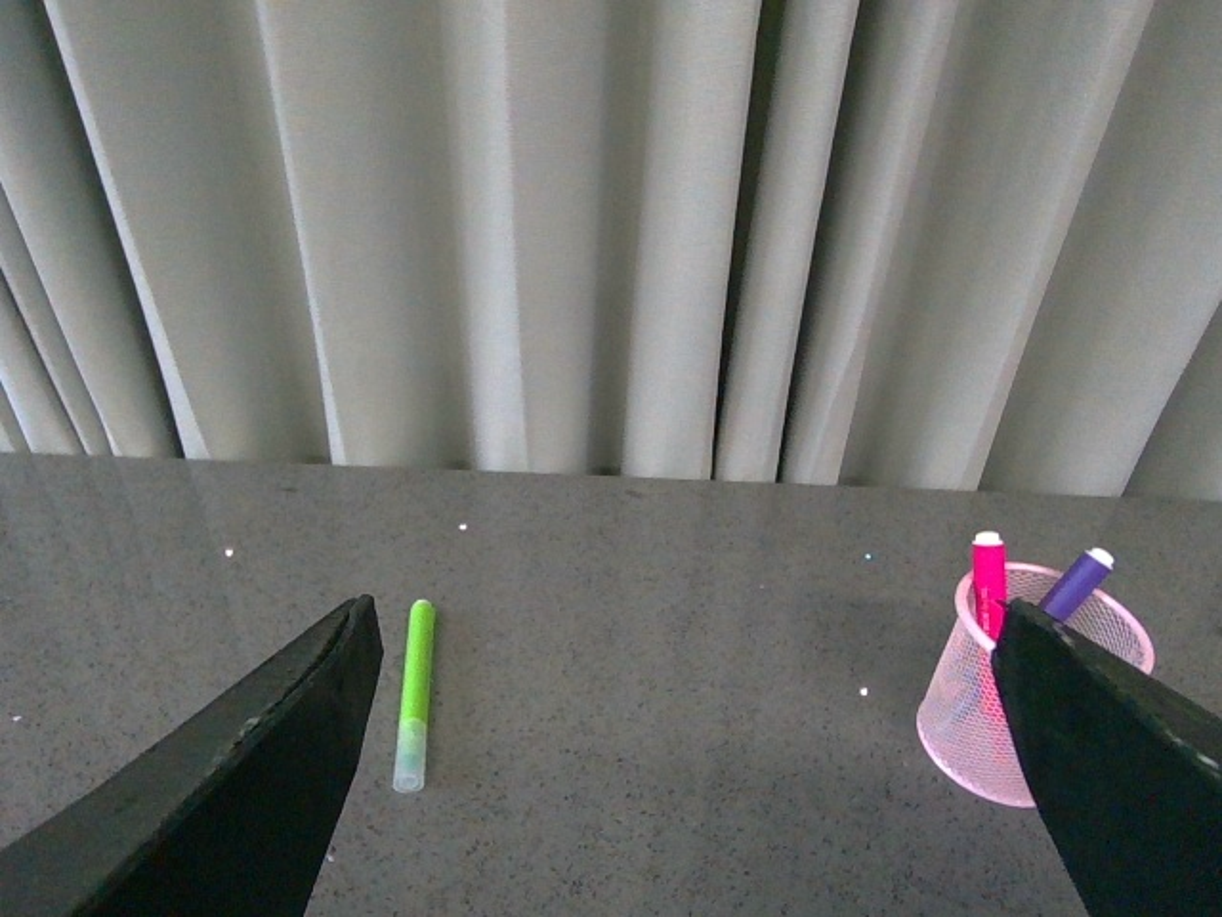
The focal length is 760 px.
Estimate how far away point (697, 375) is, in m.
0.614
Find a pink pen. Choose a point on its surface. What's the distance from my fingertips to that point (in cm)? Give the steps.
Where the fingertips would meet: pixel (677, 630), depth ~ 10.2 cm
Pink pen: pixel (986, 545), depth ~ 36.5 cm
Forward = object depth - fingertip depth = 36.5 - 10.2 = 26.3 cm
Right of the fingertips ~ 17.2 cm
Down from the fingertips ~ 1.5 cm
Distance = sqrt(forward**2 + right**2 + down**2) = sqrt(26.3**2 + 17.2**2 + 1.5**2) = 31.5 cm
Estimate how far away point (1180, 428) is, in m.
0.664
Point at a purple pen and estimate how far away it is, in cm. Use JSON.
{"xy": [1079, 581], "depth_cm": 37.0}
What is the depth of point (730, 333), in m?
0.613
